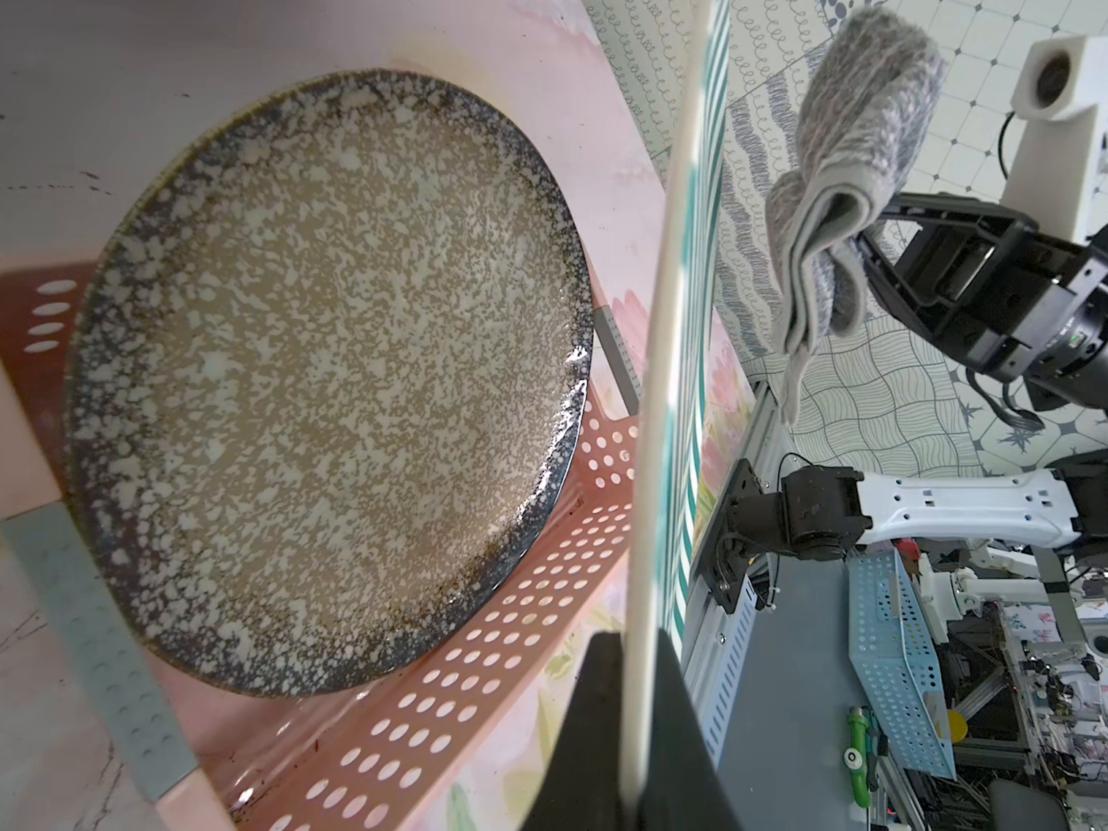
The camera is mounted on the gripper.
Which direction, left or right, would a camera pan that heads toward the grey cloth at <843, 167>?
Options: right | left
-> right
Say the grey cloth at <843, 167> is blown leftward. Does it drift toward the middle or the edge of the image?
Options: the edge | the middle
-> the middle
